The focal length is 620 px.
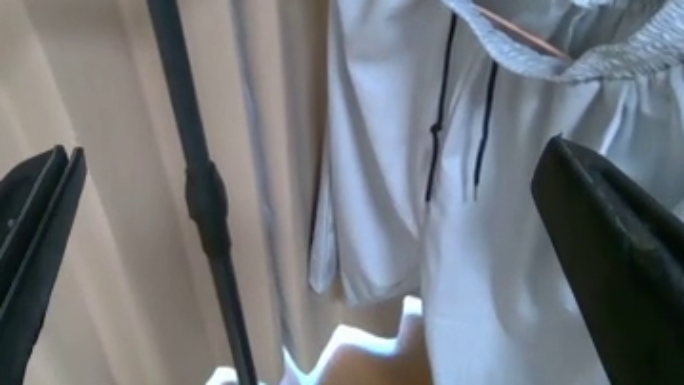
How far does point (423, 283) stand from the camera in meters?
0.716

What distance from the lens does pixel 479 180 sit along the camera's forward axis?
58.2 cm

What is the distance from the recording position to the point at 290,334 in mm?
1145

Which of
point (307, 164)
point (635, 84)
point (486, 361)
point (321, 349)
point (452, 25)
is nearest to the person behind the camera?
point (635, 84)

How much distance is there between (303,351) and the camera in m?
1.197

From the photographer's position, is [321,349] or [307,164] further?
[321,349]

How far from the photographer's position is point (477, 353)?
27.27 inches

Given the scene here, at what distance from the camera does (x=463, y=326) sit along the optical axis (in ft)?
2.256

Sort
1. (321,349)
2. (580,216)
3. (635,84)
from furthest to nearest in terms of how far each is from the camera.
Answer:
(321,349) → (635,84) → (580,216)

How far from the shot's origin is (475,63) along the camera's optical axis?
0.513 meters

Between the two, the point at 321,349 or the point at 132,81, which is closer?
the point at 132,81

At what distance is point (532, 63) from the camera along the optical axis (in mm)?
443

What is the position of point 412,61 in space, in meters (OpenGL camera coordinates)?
(0.066, 0.128, -0.620)

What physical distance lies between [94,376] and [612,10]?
40.16 inches

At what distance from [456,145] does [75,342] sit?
2.481 feet

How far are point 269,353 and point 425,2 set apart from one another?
790 millimetres

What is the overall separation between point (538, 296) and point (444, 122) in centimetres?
17.3

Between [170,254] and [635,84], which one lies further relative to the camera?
[170,254]

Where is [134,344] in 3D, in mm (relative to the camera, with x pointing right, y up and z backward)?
(-360, -262, -1037)

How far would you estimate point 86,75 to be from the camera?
0.676 m

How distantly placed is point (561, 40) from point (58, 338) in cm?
86.6

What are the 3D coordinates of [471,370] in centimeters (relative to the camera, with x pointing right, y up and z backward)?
(14.1, -19.8, -71.3)

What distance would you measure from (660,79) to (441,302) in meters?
0.364
